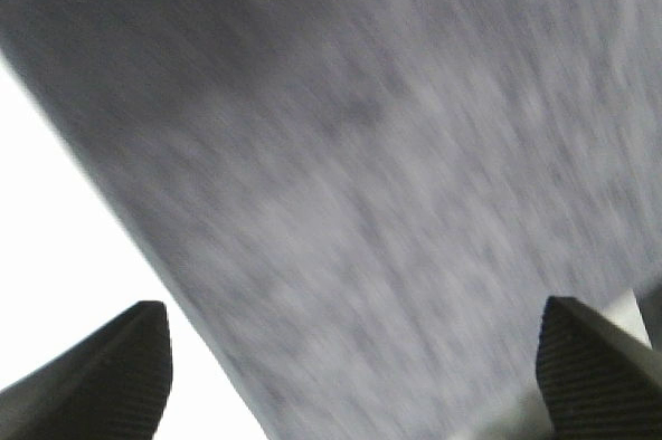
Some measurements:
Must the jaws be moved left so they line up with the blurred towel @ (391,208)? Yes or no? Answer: No
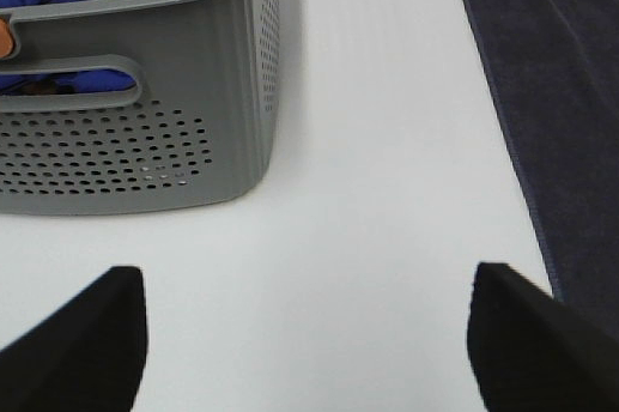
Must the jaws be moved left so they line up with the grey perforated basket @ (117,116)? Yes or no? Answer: Yes
